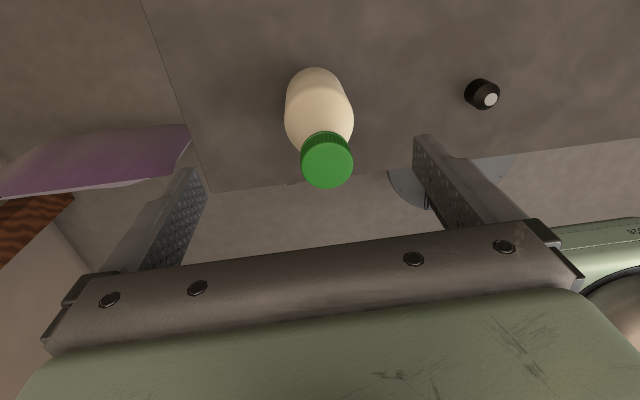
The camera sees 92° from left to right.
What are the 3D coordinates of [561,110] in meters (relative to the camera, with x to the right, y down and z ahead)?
(0.261, -0.097, 0.336)

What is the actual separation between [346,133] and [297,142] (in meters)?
0.035

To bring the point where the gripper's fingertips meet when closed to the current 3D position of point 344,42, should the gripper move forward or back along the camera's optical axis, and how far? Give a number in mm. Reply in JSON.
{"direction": "forward", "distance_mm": 122}

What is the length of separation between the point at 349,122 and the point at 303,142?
4.4cm

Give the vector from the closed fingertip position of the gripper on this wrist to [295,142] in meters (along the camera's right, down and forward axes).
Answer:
(-0.011, -0.025, 0.062)

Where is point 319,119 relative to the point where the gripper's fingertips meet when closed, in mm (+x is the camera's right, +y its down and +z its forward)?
(6, -37, 44)

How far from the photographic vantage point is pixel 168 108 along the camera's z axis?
1070 mm

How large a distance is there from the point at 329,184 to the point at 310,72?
131 mm

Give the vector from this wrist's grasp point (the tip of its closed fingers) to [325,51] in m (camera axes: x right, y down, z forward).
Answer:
(0.012, -0.121, 0.125)

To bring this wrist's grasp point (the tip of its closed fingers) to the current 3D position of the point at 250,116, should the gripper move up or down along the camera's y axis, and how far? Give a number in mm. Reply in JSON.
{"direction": "up", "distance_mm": 68}

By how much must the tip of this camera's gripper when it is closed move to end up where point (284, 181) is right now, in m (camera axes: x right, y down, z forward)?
(-0.035, -0.005, 0.200)

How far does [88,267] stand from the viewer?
4.762 ft

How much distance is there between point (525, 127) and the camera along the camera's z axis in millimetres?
344

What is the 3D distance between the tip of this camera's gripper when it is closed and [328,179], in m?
0.031

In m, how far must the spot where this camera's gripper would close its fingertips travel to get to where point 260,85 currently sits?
0.175

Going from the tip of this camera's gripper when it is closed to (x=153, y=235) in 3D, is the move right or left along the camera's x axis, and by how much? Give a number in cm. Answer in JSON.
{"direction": "left", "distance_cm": 5.4}

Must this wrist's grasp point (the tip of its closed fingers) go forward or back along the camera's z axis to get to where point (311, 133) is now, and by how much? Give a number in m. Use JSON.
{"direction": "forward", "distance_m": 0.038}

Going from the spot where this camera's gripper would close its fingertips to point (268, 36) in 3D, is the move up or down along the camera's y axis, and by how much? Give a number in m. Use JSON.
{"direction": "up", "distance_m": 0.129}

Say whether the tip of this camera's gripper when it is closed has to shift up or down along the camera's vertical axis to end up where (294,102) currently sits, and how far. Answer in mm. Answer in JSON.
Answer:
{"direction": "up", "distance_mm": 56}

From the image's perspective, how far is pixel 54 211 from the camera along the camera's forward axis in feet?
3.733
